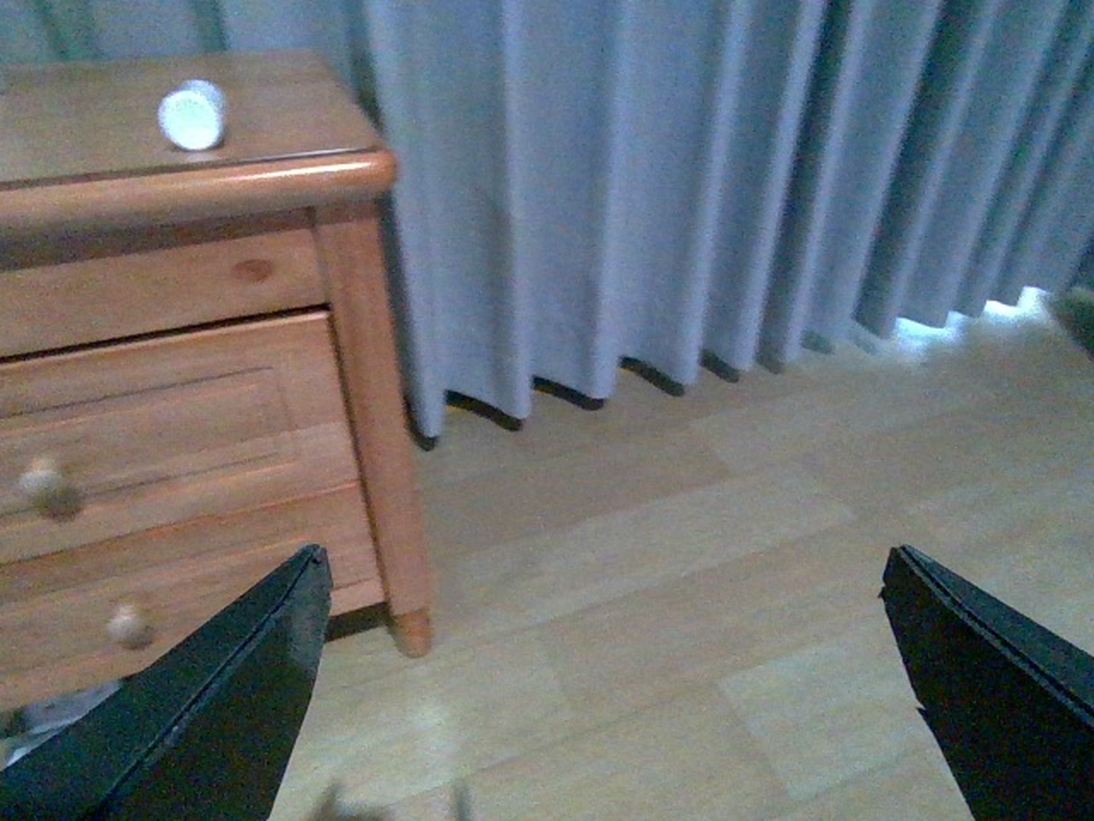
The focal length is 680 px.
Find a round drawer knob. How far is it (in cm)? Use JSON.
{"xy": [130, 631], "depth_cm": 52.3}
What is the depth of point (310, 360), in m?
0.454
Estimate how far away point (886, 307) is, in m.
1.109
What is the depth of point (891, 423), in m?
1.022
